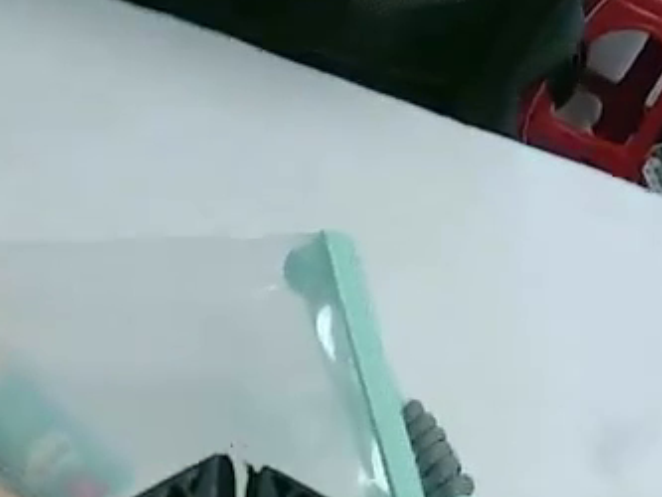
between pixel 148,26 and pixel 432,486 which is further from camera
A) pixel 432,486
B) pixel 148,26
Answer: B) pixel 148,26
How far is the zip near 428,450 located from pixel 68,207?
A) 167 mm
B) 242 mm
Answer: A) 167 mm
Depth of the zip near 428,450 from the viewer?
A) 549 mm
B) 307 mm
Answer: B) 307 mm
